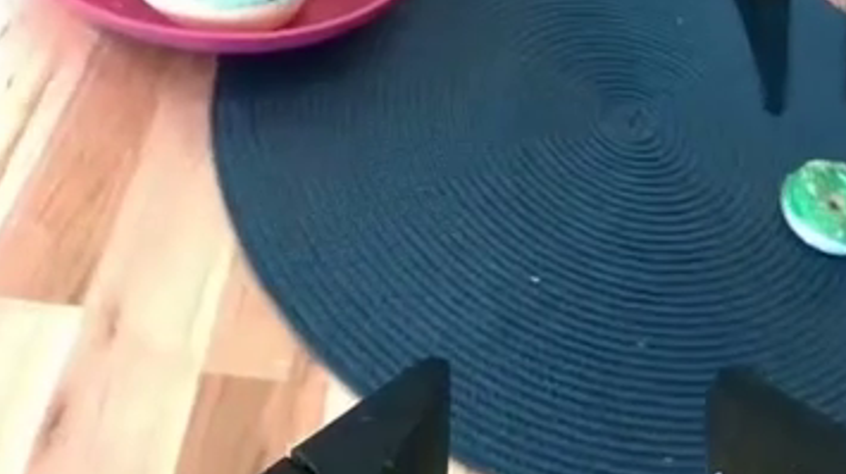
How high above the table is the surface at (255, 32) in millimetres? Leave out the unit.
23
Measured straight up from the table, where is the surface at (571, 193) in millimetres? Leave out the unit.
0
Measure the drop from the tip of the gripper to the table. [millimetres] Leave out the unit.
164
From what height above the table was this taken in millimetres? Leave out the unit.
261
